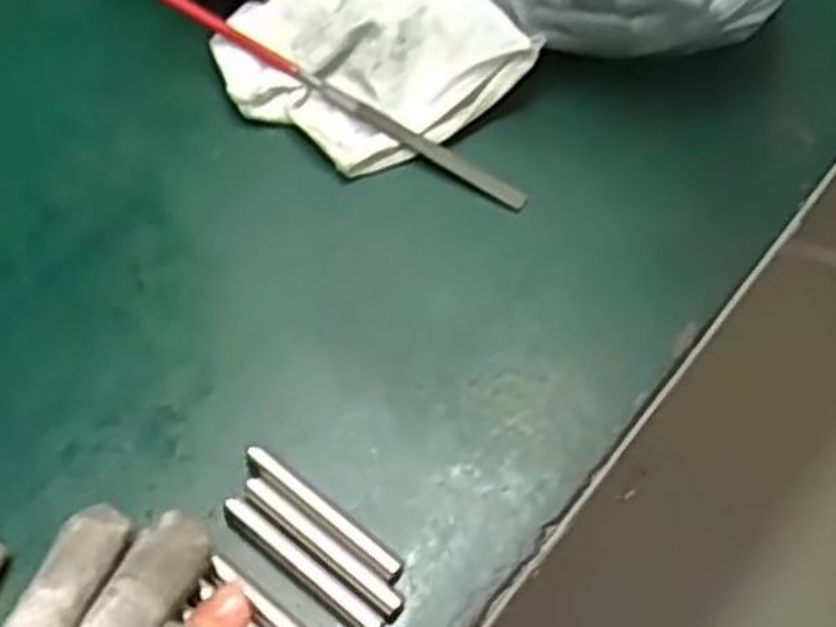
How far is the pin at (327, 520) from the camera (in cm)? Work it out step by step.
Edges: (246, 450), (401, 575)
Physical size ≈ 6.0 cm
Apparent size = √((401 - 246)² + (575 - 450)²) = 199 px
Focal length ≈ 1010 px
Depth = focal length × physical size / apparent size = 1010 × 6.0 / 199 = 30.5 cm
